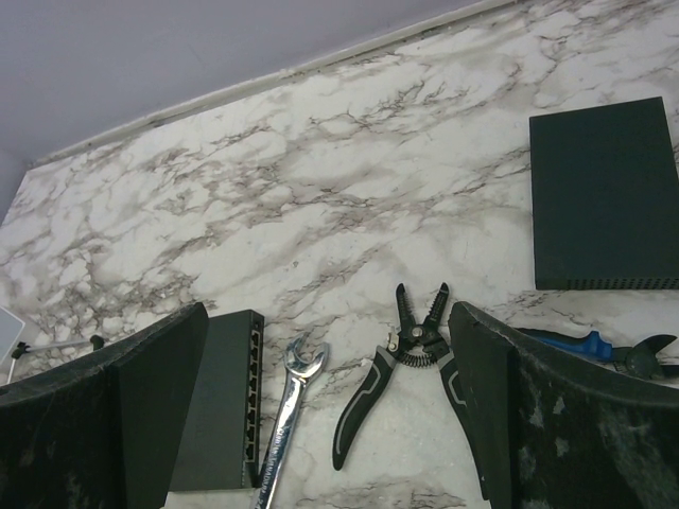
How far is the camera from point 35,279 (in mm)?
640

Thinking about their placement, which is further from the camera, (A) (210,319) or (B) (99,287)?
(B) (99,287)

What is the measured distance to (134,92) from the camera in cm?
67.6

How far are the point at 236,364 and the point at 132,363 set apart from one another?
1.012ft

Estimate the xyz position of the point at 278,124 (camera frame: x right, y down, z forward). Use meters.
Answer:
(-0.086, -0.178, 0.556)

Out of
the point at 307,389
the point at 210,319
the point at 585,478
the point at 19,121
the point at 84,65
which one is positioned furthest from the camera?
the point at 19,121

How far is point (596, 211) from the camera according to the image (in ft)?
1.04

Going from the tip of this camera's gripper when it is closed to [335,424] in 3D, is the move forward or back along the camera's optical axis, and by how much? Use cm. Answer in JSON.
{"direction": "forward", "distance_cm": 20.6}

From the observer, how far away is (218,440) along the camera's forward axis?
366mm

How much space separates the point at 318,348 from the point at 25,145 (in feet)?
2.61

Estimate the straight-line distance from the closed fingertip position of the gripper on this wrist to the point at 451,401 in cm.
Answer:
21.3

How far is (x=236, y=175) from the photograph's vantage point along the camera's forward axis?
547 mm

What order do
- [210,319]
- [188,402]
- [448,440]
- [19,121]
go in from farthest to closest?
[19,121], [210,319], [448,440], [188,402]

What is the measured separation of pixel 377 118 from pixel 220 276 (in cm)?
26.0

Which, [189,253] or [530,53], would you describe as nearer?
[530,53]

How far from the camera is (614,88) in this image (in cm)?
38.0

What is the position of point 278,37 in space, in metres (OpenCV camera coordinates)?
(-0.089, -0.306, 0.574)

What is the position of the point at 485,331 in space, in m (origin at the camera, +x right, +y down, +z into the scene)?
(0.039, 0.020, 0.113)

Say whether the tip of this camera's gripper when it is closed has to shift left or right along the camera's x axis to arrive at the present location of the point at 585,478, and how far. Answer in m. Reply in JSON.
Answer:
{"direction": "right", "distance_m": 0.045}

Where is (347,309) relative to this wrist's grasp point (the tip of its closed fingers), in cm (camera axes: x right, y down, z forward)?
(1.0, 3.0, 24.8)

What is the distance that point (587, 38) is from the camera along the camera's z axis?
415 millimetres

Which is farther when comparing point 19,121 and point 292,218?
point 19,121

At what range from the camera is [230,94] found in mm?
636

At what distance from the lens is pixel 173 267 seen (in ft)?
1.71

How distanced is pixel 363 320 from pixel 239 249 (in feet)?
0.61

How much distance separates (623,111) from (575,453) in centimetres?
37.1

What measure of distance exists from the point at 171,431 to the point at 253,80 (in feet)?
2.00
